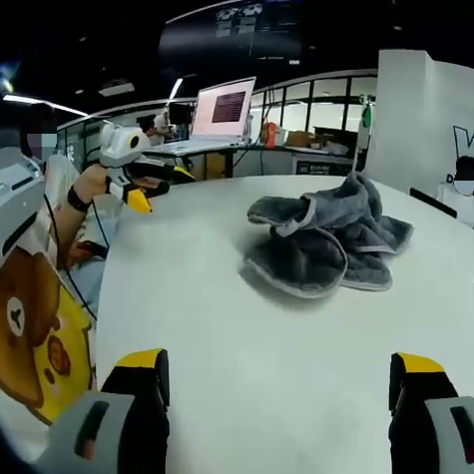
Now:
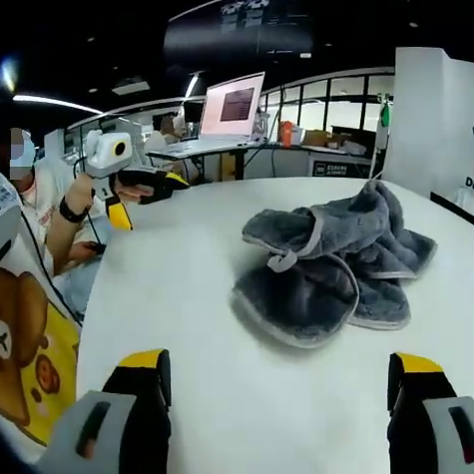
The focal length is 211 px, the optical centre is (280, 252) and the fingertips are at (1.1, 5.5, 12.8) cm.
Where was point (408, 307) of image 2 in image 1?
[389, 274]
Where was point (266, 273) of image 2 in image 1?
[269, 246]
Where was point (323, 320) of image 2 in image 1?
[319, 279]
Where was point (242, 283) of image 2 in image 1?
[249, 255]
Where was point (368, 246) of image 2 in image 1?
[353, 224]
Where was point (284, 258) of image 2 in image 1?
[288, 226]
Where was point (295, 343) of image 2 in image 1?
[300, 294]
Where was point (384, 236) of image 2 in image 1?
[366, 217]
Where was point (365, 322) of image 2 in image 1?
[354, 284]
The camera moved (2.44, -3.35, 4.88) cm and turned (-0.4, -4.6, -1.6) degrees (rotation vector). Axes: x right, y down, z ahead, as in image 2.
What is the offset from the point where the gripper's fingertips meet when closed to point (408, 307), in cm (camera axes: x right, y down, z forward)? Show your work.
Match in image 1: (389, 274)
Lens distortion: too large to triangulate
Depth by eye ≈ 21.8 cm
Right of the camera ≈ 15.8 cm
Down from the camera ≈ 6.7 cm
From the fingertips = (right, down, depth) − fingertips = (15.8, 6.7, 21.8) − (1.1, 5.5, 12.8) = (14.7, 1.2, 9.0) cm
Between the fingers? no
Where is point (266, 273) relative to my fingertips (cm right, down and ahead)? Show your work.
Match in image 1: (269, 246)
Lens distortion: small
With the camera's turn undone = (269, 246) rotated by (0.4, 4.6, 1.6) degrees = (286, 244)
Shift in y = 244 − 273 = -29 px
Pixels from centre = 244 − 252 = -8 px
Depth = (focal length × move down − pixels from centre × move ahead) / shift = (211 × (-3.35) − (-8) × 4.88) / (-29) = (-706.85 − (-39.04)) / (-29) = -667.81 / (-29) = 23.0 cm
Right of the camera = (x − centre x) × depth / focal length = (266 − 280) × 23.0 / 211 = -1.5 cm
Down from the camera = (y − centre y) × depth / focal length = (273 − 252) × 23.0 / 211 = 2.3 cm
From the fingertips = (right, down, depth) − fingertips = (-1.5, 2.3, 23.0) − (1.1, 5.5, 12.8) = (-2.6, -3.2, 10.2) cm
Between the fingers? no
